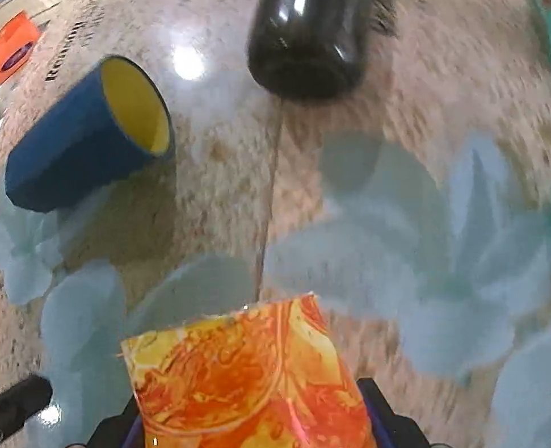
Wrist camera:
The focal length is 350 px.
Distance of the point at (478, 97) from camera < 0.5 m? Yep.
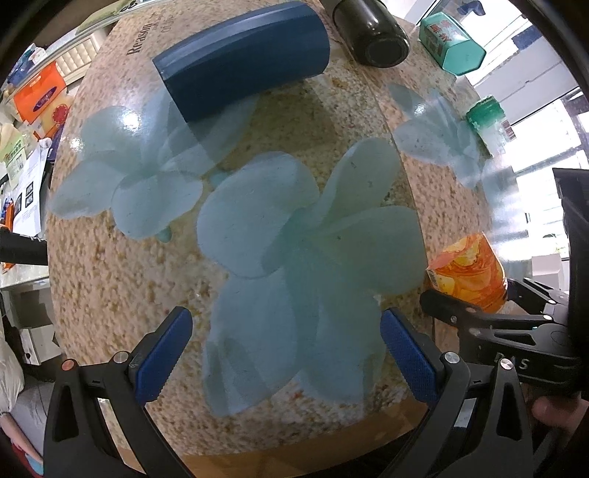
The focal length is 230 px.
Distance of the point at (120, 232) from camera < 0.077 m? Nope.
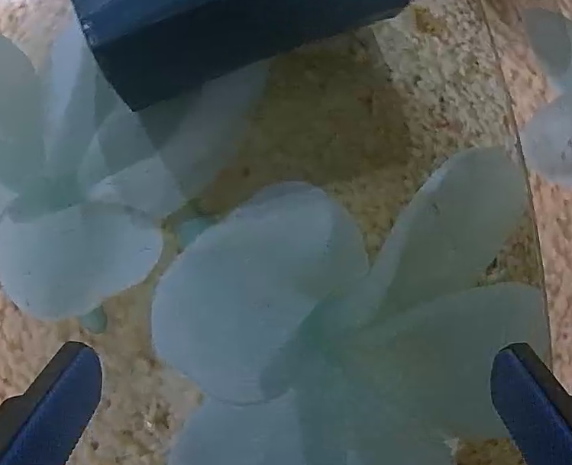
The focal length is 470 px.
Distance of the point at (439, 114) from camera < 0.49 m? Yep.
